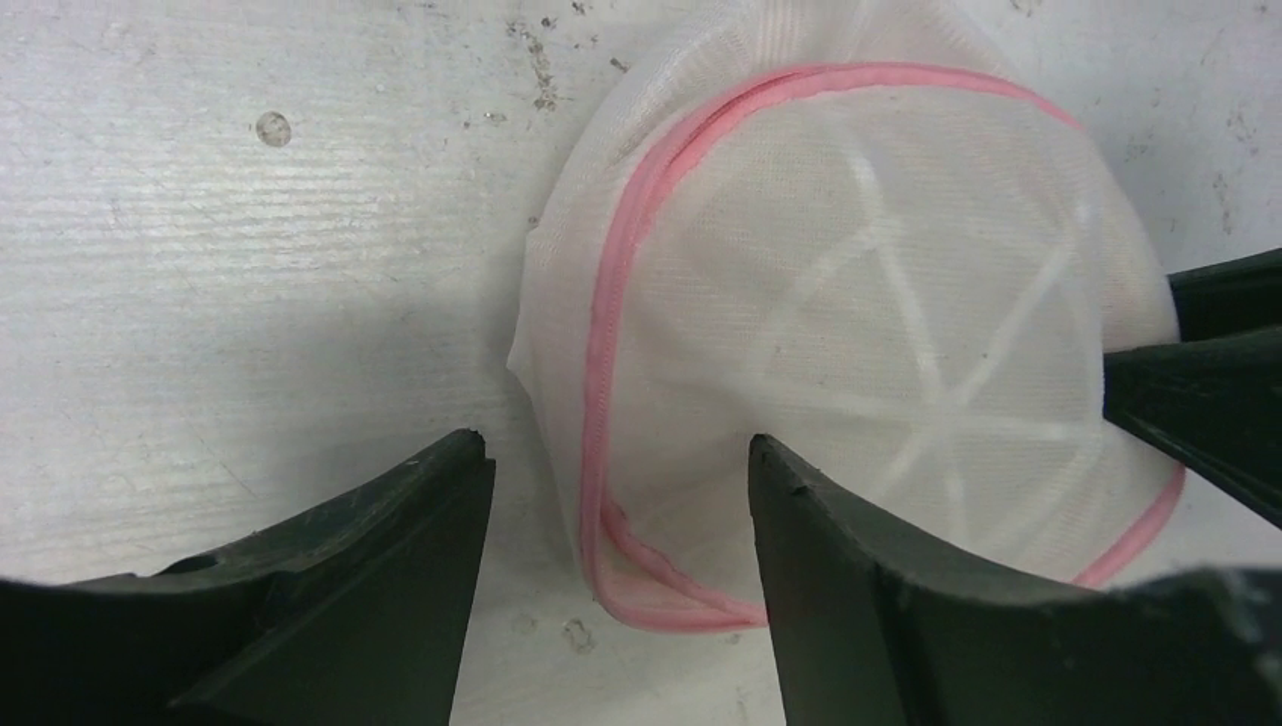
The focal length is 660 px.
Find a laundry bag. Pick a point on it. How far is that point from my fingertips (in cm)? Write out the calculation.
Where the fingertips would meet: at (614, 445), depth ~ 14.9 cm
Laundry bag: at (842, 271), depth ~ 14.3 cm
Forward = object depth - fingertip depth = 14.3 - 14.9 = -0.6 cm
Right of the fingertips ~ 5.0 cm
Down from the fingertips ~ -3.9 cm
Distance = sqrt(forward**2 + right**2 + down**2) = sqrt((-0.6)**2 + 5.0**2 + (-3.9)**2) = 6.4 cm
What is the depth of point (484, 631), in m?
0.169
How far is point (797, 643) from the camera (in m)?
0.101
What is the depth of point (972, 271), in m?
0.149
